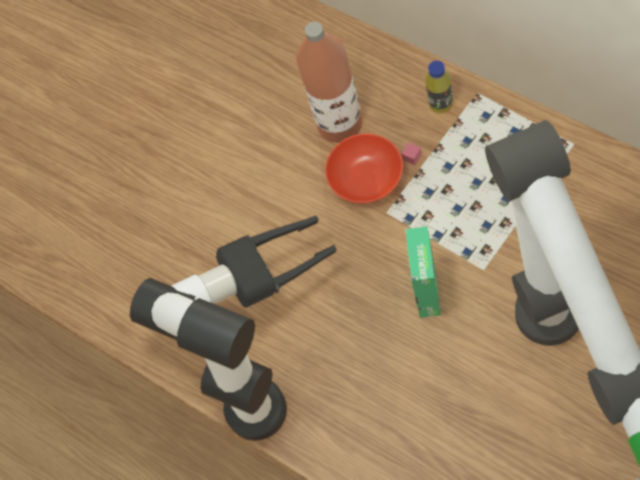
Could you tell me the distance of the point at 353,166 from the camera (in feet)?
7.53

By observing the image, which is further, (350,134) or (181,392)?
(350,134)

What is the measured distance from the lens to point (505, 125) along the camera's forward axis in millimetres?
2287

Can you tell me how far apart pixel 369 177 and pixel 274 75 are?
11.96 inches

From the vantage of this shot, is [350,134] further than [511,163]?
Yes

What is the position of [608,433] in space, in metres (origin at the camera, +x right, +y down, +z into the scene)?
(0.472, 0.317, 2.019)

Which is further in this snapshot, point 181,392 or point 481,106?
point 481,106

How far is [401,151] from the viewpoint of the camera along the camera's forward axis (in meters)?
2.30

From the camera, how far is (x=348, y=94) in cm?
220.4

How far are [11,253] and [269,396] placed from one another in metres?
0.60

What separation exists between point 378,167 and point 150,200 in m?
0.44

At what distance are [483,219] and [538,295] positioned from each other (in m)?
0.28

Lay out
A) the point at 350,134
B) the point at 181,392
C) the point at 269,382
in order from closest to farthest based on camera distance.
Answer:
the point at 269,382 → the point at 181,392 → the point at 350,134

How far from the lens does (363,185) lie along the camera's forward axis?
2.28m

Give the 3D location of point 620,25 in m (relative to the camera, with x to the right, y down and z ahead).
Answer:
(0.569, -0.406, 2.336)

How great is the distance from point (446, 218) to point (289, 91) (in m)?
0.41

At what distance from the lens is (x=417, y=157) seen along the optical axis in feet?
7.46

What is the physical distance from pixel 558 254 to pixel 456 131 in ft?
1.93

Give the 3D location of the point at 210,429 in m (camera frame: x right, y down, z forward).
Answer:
(-0.259, 0.449, 2.924)

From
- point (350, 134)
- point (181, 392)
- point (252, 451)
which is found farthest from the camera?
point (252, 451)

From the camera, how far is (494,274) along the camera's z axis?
7.110 feet

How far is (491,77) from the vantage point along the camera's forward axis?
9.189 feet

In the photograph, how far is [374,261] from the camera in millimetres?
2213
